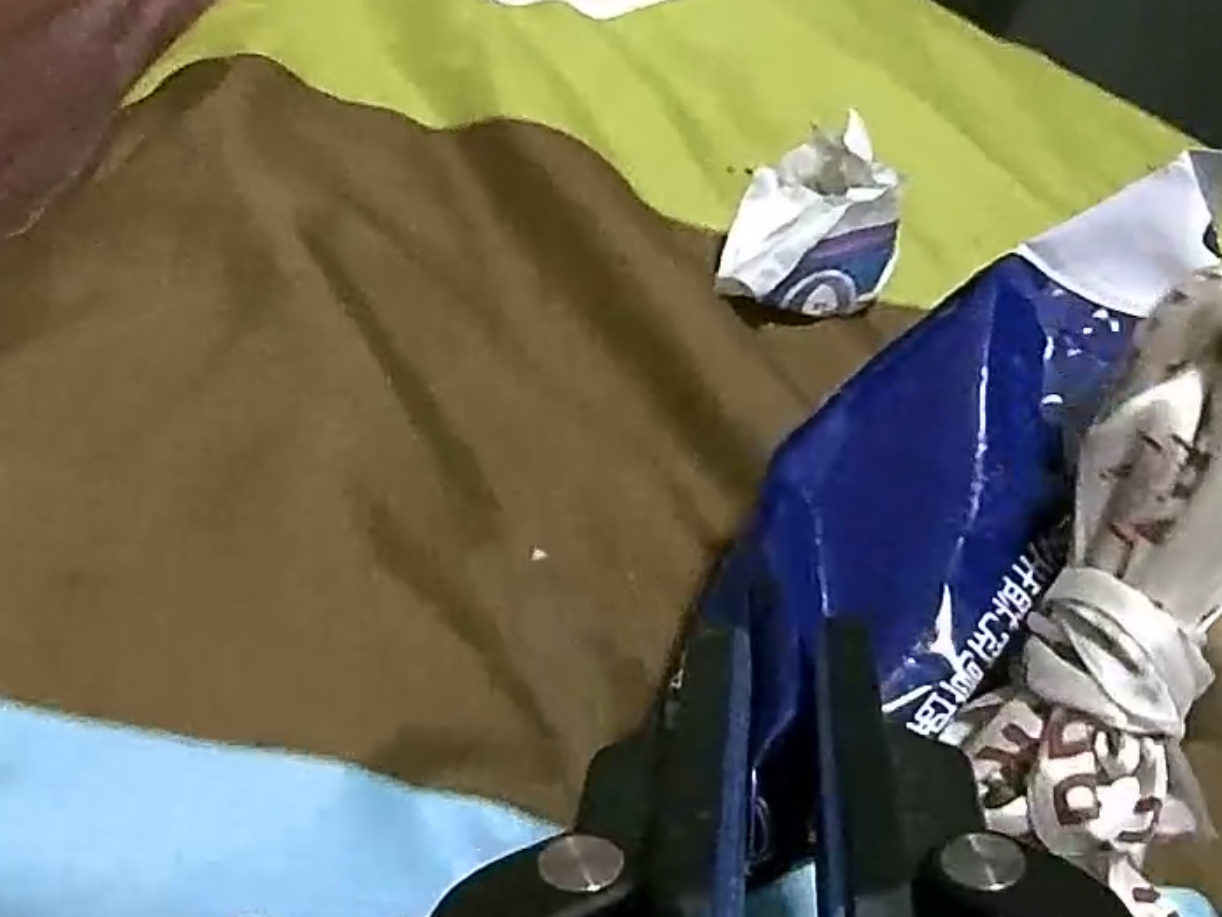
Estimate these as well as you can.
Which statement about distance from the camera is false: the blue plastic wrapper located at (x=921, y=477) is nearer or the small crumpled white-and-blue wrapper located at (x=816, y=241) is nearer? The small crumpled white-and-blue wrapper is nearer
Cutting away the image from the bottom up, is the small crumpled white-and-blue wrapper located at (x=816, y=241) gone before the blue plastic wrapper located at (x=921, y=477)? No
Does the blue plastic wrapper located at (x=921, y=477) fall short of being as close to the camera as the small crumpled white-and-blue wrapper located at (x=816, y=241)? No
